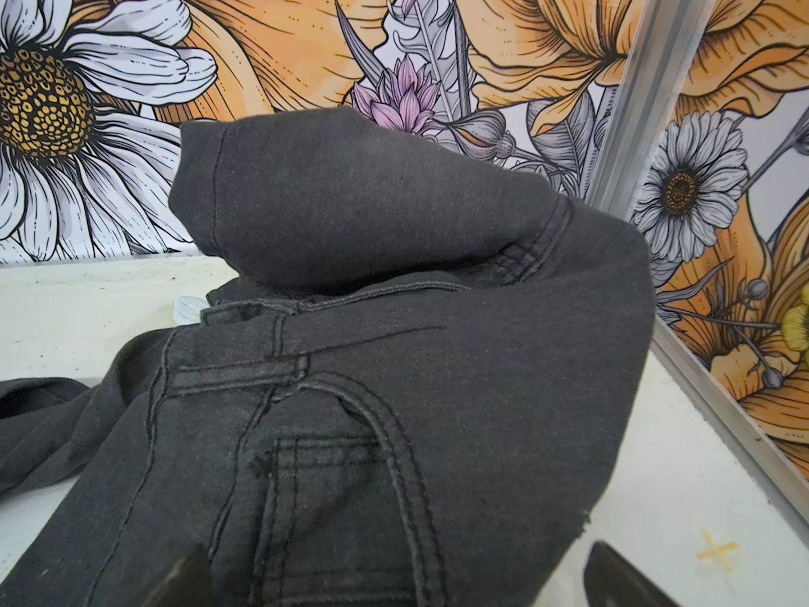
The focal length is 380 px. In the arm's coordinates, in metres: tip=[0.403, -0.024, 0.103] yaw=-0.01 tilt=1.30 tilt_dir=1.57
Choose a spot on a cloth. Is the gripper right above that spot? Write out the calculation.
Cloth: at (368, 436)
Spot straight below the gripper: (394, 594)
Offset right in the picture ≈ -0.008 m
Offset up in the picture ≈ 0.042 m
Picture right, in the arm's axes = (cos(yaw), sin(yaw)) = (cos(-0.01), sin(-0.01)) = (1.000, -0.010)
Picture up, in the arm's axes = (-sin(yaw), cos(yaw)) = (0.010, 1.000)
Move = offset right × picture right + offset up × picture up = -0.008 × (1.000, -0.010) + 0.042 × (0.010, 1.000) = (-0.008, 0.042) m
Target = tip + move = (0.403, -0.024) + (-0.008, 0.042) = (0.395, 0.018) m
Length of the move = √((-0.008)² + 0.042²) = 0.043 m
Lined up (within 0.02 m)? 0.043 ≥ 0.02, so no
